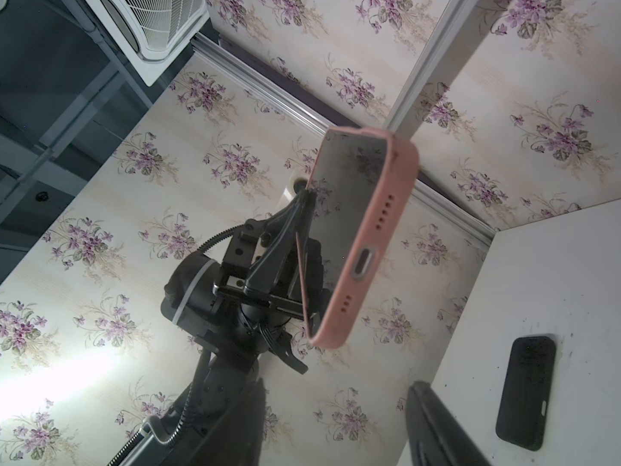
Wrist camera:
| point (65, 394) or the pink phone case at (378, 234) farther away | Point (65, 394). |
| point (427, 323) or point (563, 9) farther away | Point (427, 323). |
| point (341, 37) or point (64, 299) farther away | Point (64, 299). |
